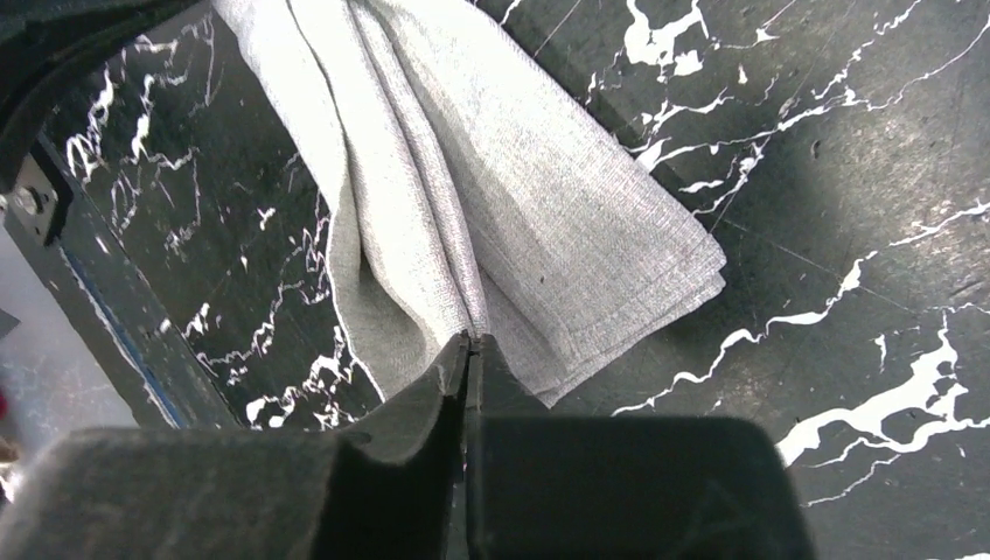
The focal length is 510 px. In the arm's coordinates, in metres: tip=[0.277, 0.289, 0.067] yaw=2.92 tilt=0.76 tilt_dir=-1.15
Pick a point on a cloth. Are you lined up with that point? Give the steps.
Cloth: at (510, 233)
Where the gripper would land if lowered straight down: (527, 306)
Gap right in the image ~ -0.008 m
Gap up in the image ~ 0.025 m
Image right, in the arm's axes = (cos(yaw), sin(yaw)) = (cos(2.92), sin(2.92)) = (-0.976, 0.220)
Image up, in the arm's axes = (-sin(yaw), cos(yaw)) = (-0.220, -0.976)
Move = gap right * image right + gap up * image up = -0.008 * (-0.976, 0.220) + 0.025 * (-0.220, -0.976) = (0.002, -0.026) m
New position = tip + move = (0.277, 0.289) + (0.002, -0.026) = (0.279, 0.263) m
Length of the move = sqrt(0.002**2 + (-0.026)**2) = 0.026 m
Lined up (within 0.02 m)? 0.026 >= 0.02, so no
